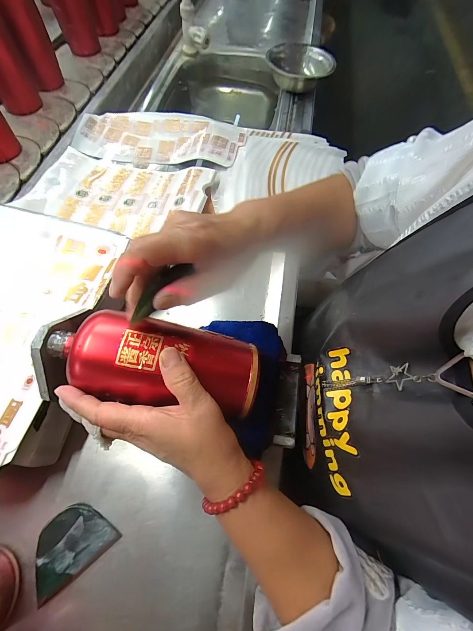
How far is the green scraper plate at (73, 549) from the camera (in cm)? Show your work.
Edge pixels: (37, 607), (120, 532)
Physical span ≈ 11.5 cm
Span in pixels = √((120 - 37)² + (607 - 532)²) = 112 px
Focal length ≈ 260 px
Distance = focal length × physical span / span in pixels = 260 × 11.5 / 112 = 26.7 cm
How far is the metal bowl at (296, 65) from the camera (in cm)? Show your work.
Edge pixels: (266, 62), (336, 62)
Physical span ≈ 17.2 cm
Span in pixels = 336 - 266 = 70 px
Distance = focal length × physical span / span in pixels = 260 × 17.2 / 70 = 63.9 cm
